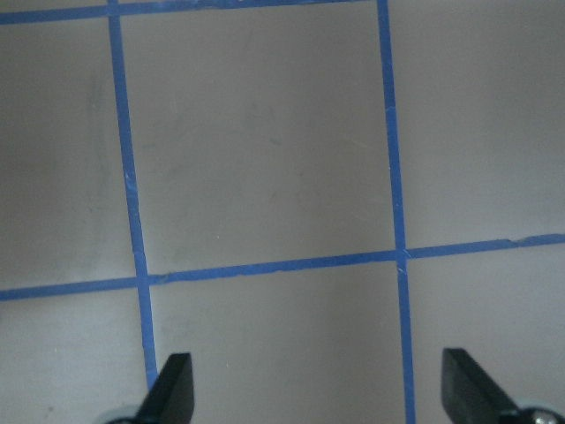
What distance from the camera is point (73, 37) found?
35.2cm

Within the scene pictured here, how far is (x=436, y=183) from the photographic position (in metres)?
0.385

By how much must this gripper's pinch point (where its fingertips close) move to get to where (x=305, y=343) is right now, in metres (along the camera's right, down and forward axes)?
(0.008, 0.065, 0.225)

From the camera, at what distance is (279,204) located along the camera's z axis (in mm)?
375

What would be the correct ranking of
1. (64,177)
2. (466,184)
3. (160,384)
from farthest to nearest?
1. (466,184)
2. (64,177)
3. (160,384)

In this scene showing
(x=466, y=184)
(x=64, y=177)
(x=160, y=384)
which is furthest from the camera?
(x=466, y=184)

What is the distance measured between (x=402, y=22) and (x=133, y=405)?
428 millimetres

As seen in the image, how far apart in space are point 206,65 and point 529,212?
33.2 centimetres

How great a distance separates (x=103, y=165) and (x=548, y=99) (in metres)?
0.416

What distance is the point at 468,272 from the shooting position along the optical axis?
1.291 ft

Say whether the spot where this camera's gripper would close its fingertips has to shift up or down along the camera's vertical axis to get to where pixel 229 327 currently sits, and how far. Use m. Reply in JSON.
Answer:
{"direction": "down", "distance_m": 0.049}

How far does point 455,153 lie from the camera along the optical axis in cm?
38.5

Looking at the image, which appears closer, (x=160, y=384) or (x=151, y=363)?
(x=160, y=384)

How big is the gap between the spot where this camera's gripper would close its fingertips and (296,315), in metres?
0.226

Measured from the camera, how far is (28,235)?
1.181 ft

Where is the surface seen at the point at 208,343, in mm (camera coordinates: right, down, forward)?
(-70, 121, 378)

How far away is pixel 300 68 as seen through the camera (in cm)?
36.9

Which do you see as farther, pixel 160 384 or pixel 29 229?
pixel 29 229

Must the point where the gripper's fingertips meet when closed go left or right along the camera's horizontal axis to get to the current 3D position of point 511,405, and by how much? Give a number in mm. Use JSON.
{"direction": "right", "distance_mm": 50}

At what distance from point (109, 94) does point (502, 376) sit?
455mm

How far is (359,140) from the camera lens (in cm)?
37.7

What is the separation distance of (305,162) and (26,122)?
0.805 feet

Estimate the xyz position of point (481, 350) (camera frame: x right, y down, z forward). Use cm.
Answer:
(19.2, 13.5, 40.0)

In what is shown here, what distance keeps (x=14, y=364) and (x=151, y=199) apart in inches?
7.60

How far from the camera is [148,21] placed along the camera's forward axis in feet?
1.168

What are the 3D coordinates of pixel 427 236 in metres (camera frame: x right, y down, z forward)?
(0.135, 0.023, 0.388)

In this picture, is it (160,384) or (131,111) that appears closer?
(160,384)
